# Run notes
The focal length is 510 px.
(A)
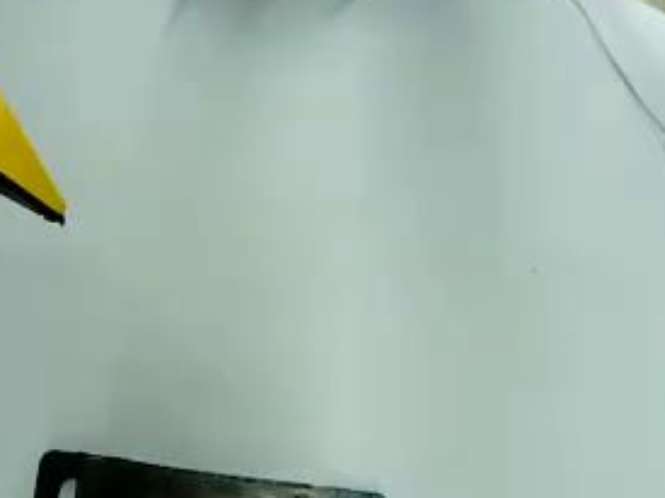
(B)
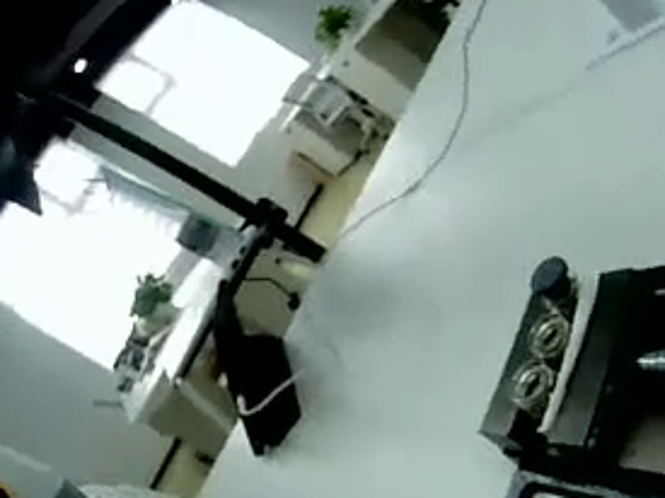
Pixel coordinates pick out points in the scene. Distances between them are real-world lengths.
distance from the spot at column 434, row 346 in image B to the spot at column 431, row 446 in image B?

8.9cm

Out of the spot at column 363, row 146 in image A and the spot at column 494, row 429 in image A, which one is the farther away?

The spot at column 363, row 146 in image A, I'd say.

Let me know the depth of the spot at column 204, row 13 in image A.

Estimated at 30.3cm.

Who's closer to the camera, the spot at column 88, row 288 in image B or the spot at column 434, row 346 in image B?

I'd say the spot at column 434, row 346 in image B.

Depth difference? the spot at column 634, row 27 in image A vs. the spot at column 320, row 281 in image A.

The spot at column 634, row 27 in image A sits 19.8cm further back.

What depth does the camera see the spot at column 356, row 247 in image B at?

That's 67.6cm.

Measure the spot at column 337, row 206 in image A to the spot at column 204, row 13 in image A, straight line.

Approximately 17.0cm.

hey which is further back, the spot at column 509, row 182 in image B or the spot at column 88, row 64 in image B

The spot at column 88, row 64 in image B, I'd say.

